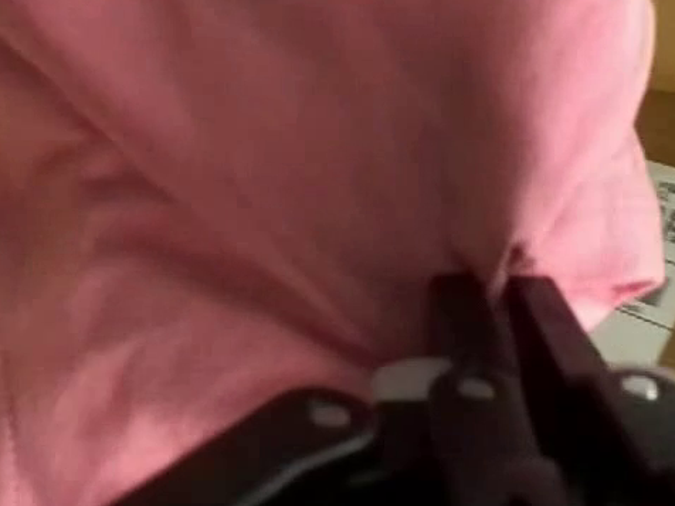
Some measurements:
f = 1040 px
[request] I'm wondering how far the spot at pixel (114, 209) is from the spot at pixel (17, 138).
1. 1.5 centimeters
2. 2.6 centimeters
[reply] 2
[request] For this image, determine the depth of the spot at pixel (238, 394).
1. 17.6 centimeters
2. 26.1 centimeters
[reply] 1
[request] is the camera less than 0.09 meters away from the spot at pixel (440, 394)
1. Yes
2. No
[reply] 2
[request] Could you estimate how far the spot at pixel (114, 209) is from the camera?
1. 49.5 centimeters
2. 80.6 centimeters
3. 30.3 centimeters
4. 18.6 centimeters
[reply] 4
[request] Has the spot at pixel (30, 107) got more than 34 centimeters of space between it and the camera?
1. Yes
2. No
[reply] 2
